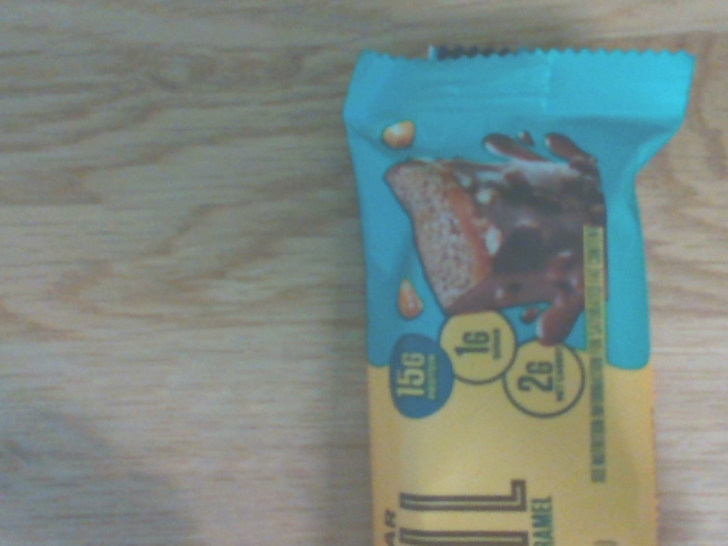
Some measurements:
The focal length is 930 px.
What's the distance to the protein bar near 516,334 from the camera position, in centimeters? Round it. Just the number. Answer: 15
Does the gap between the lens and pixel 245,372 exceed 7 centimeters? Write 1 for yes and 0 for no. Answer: 1
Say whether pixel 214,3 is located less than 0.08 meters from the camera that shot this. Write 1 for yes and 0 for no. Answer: 0
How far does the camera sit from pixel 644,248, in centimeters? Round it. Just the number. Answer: 17
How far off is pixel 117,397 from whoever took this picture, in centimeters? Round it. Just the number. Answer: 16
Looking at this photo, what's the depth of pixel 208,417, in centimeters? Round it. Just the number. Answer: 16
